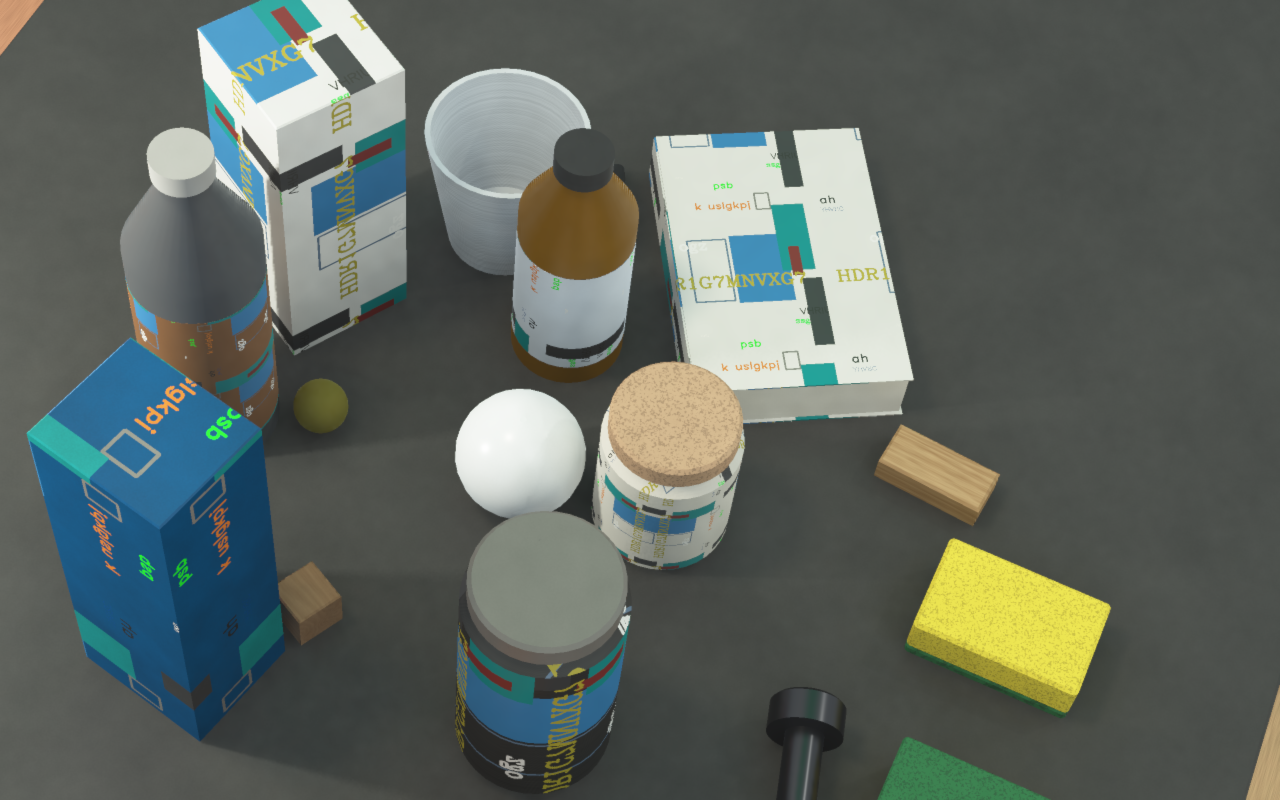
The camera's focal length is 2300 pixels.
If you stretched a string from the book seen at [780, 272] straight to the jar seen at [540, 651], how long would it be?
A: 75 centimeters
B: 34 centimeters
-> B
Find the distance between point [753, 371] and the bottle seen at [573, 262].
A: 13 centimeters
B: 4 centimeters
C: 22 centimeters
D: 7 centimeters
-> A
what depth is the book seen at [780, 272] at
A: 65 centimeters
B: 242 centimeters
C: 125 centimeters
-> C
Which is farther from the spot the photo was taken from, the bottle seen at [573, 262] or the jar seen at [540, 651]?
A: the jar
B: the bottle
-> B
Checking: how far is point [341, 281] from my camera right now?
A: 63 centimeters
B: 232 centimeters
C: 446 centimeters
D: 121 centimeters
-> D
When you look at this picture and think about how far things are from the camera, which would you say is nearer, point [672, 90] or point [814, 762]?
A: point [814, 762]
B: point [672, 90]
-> A
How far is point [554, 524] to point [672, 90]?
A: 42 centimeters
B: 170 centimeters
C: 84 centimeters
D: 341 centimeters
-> A
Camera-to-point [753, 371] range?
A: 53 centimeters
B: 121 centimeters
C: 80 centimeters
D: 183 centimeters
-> B
